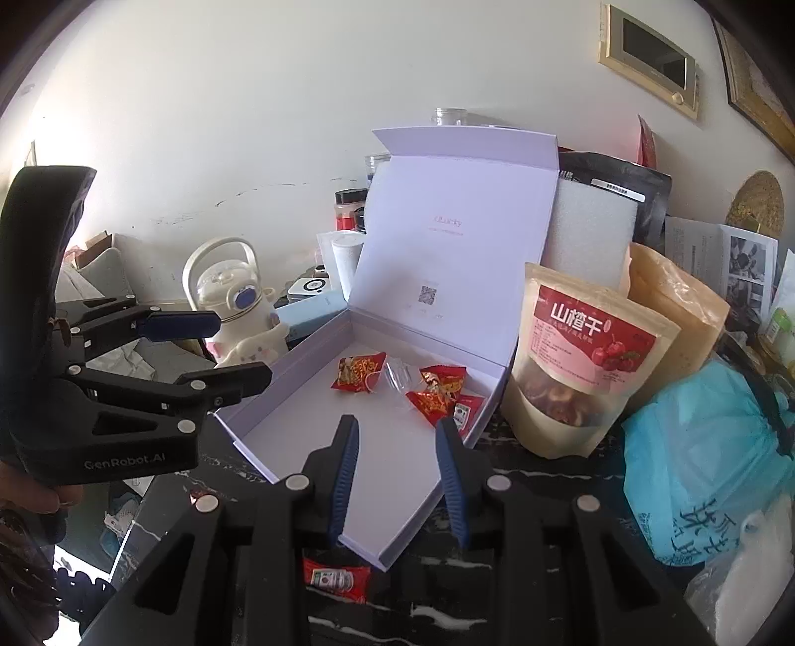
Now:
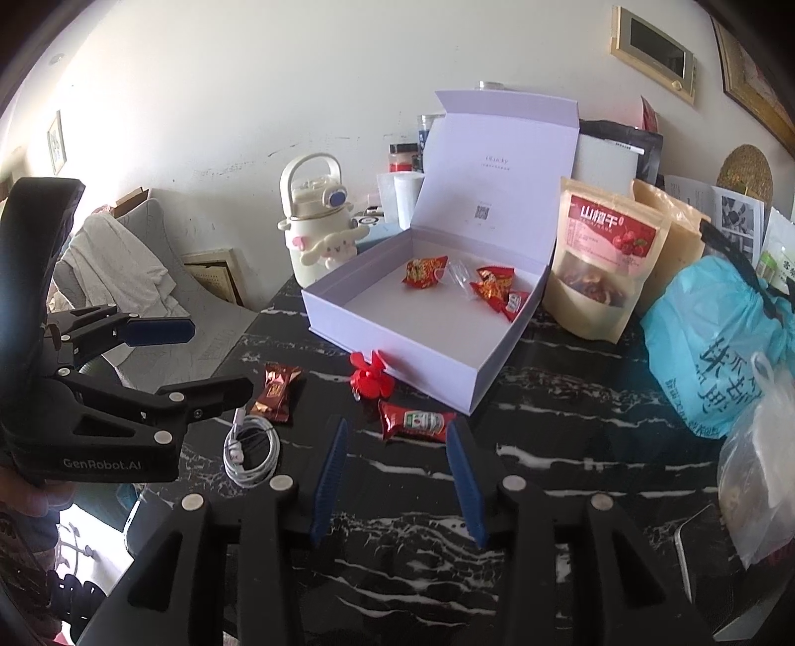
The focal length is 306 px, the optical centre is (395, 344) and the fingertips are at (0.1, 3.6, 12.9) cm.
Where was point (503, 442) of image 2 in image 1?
[419, 602]
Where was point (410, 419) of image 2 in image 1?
[318, 577]
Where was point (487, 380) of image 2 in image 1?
[412, 529]
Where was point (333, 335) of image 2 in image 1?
[252, 460]
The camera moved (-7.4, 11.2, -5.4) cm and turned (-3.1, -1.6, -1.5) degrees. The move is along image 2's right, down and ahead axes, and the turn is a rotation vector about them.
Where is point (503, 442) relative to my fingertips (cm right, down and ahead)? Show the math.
Same point in image 1: (419, 602)
Lens distortion: too large to triangulate
Estimated depth ~ 24.3 cm
Right of the camera ~ 9.3 cm
Down from the camera ~ 8.5 cm
From the fingertips = (right, down, depth) - fingertips = (9.3, 8.5, 24.3) - (0.1, 3.6, 12.9) = (9.2, 4.9, 11.4) cm
Between the fingers? no
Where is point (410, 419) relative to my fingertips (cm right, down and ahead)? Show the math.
Same point in image 1: (318, 577)
Lens distortion: too large to triangulate
Estimated depth ~ 25.2 cm
Right of the camera ~ 1.3 cm
Down from the camera ~ 6.4 cm
From the fingertips = (right, down, depth) - fingertips = (1.3, 6.4, 25.2) - (0.1, 3.6, 12.9) = (1.2, 2.8, 12.3) cm
Between the fingers? no
